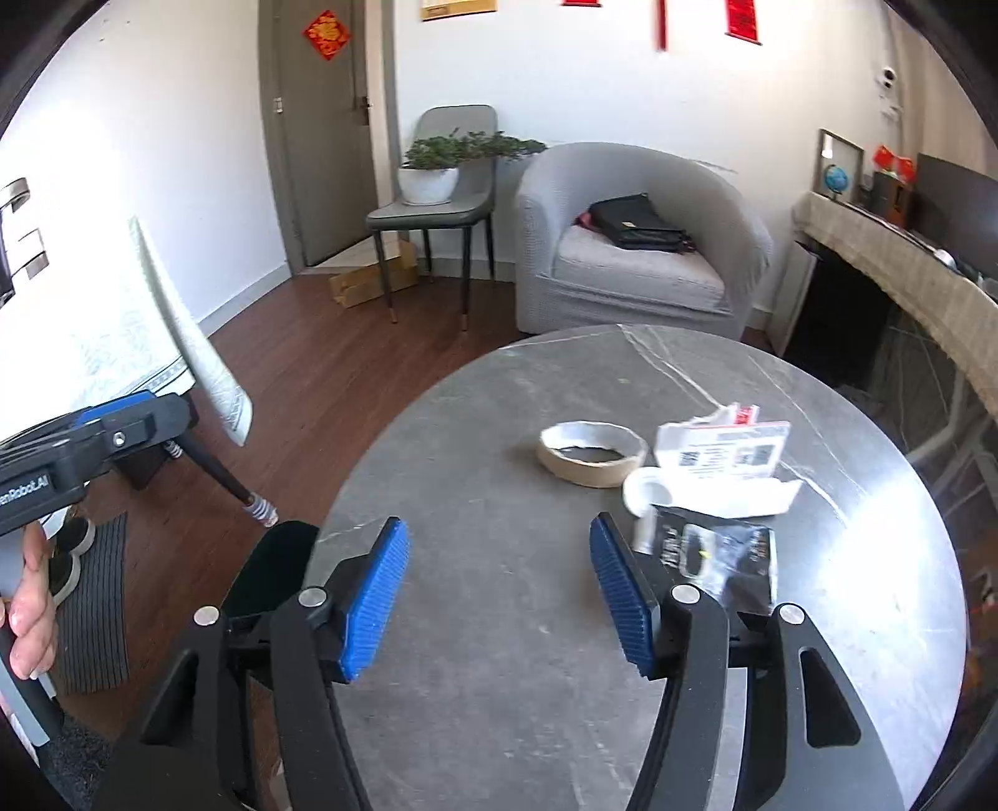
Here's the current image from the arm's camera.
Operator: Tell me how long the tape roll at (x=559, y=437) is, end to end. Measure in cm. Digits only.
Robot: 6
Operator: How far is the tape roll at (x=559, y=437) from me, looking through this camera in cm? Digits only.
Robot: 22
